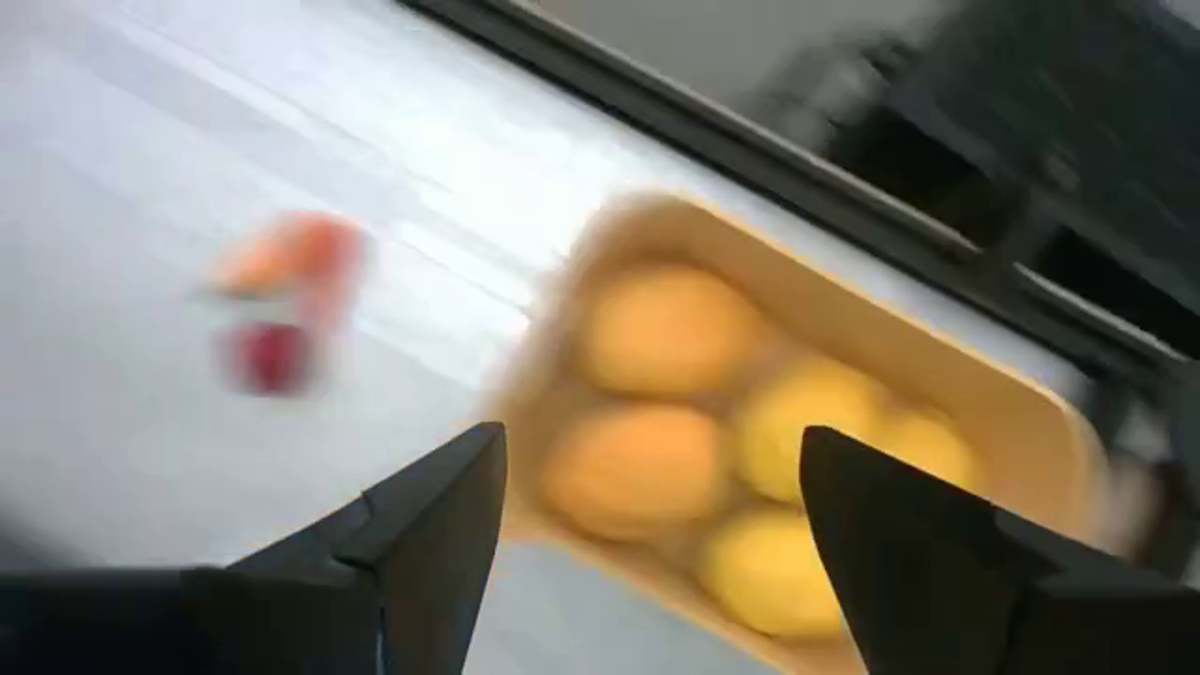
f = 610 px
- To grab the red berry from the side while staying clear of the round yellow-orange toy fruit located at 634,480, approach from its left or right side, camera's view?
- left
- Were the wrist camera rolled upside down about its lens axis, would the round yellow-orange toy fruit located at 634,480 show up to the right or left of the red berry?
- left
